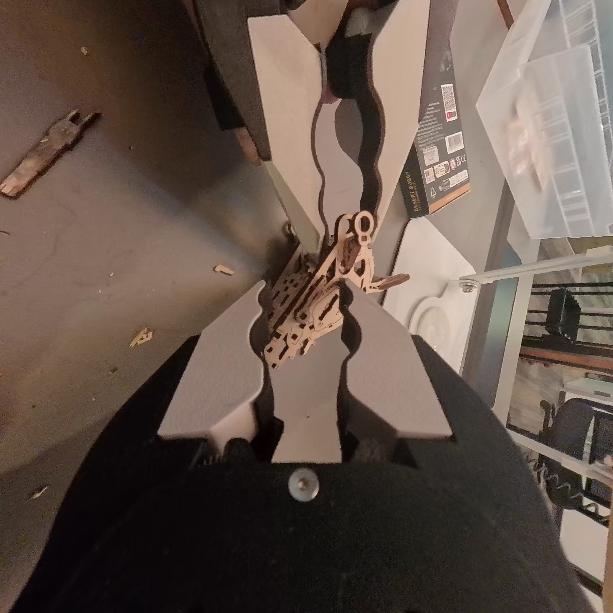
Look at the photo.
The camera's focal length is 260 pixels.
[request] depth from camera for the dark wooden strip at (43, 155)
[reply] 0.116 metres
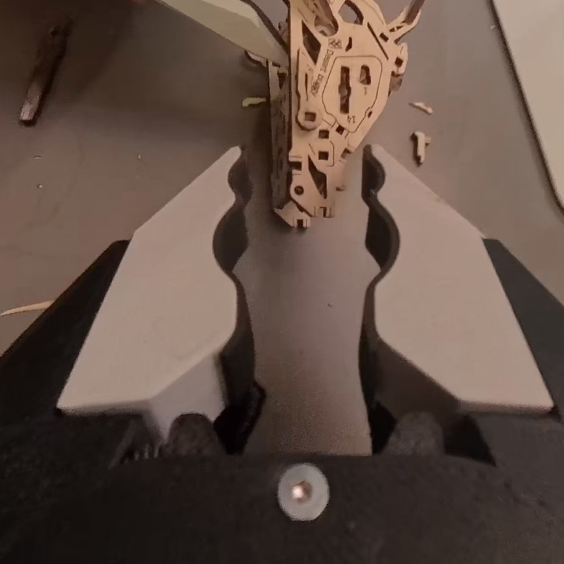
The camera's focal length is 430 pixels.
[request] depth from camera for the wooden model at (331, 88)
[reply] 0.148 metres
